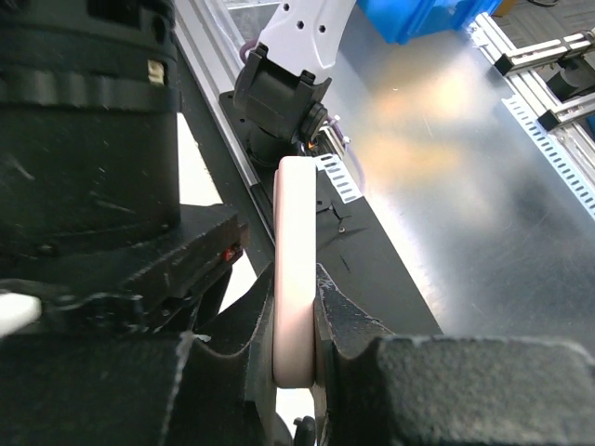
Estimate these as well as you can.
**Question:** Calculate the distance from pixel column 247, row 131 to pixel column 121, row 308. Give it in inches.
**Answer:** Best guess: 16.4 in.

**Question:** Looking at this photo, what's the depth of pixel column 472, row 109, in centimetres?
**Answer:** Around 59.3 cm.

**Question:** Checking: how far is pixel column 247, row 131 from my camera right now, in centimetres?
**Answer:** 45.6 cm from the camera.

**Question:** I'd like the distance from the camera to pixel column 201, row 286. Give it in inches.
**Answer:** 4.5 in or so.

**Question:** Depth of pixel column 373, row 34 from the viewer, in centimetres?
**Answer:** 60.7 cm.

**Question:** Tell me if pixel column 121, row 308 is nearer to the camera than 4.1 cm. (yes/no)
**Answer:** no

